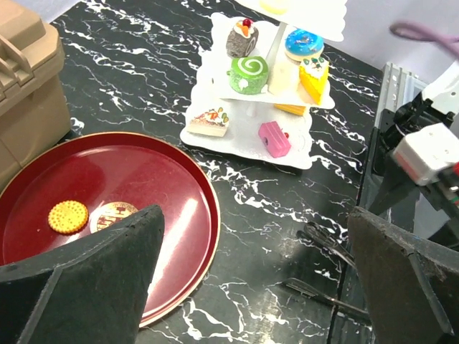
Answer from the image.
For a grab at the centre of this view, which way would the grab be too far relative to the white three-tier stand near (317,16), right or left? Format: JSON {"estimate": "left"}
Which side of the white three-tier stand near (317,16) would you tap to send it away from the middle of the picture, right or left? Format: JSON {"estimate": "left"}
